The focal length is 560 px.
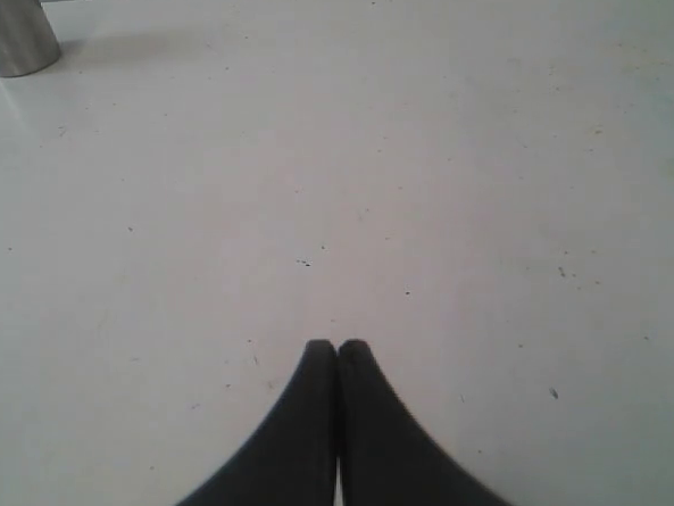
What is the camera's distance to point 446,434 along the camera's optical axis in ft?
0.77

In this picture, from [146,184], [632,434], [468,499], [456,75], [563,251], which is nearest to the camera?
[468,499]

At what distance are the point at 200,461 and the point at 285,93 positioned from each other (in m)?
0.33

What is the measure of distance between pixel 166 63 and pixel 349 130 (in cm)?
23.3

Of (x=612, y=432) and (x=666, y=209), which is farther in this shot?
(x=666, y=209)

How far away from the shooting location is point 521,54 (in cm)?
50.1

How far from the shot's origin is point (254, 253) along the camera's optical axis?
0.33 meters

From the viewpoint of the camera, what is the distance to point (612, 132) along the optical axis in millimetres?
398

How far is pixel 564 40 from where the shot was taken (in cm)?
51.6

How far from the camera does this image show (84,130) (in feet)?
1.49

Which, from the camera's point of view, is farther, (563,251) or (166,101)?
(166,101)

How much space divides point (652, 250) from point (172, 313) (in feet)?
0.86

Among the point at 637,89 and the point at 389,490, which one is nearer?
the point at 389,490

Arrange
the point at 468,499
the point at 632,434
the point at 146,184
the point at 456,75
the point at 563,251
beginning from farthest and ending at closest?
the point at 456,75 → the point at 146,184 → the point at 563,251 → the point at 632,434 → the point at 468,499

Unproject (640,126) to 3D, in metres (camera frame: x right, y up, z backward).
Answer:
(0.215, 0.090, -0.401)

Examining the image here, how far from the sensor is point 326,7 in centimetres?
62.8

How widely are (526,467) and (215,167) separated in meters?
0.28

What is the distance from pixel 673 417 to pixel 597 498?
52 millimetres

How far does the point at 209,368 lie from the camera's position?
26.9 cm

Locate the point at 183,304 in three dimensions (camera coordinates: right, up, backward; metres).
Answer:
(-0.083, -0.027, -0.302)

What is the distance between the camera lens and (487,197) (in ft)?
1.16

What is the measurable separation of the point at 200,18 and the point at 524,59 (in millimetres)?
361

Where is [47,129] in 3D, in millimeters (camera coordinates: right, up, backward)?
(-238, 102, -457)
